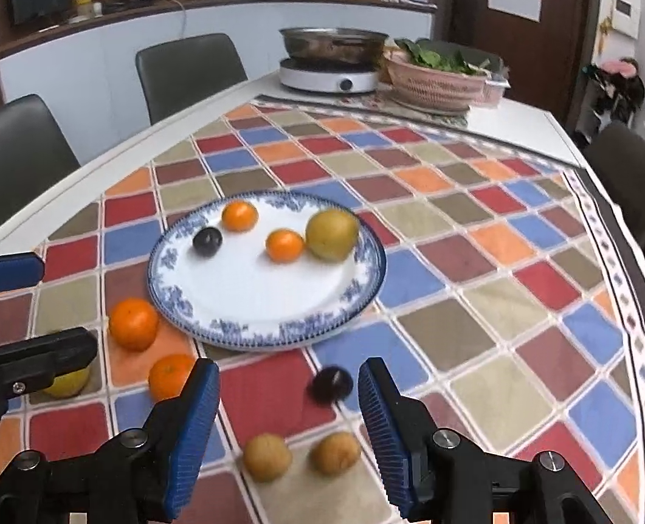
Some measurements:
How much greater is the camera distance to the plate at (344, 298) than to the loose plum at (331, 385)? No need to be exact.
7 cm.
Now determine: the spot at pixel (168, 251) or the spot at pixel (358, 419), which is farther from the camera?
The spot at pixel (168, 251).
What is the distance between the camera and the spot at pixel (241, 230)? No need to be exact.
37 cm.
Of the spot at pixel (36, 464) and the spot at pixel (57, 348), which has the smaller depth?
The spot at pixel (36, 464).
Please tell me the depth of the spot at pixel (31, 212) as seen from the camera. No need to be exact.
40 cm.
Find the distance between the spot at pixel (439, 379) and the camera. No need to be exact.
26 cm.
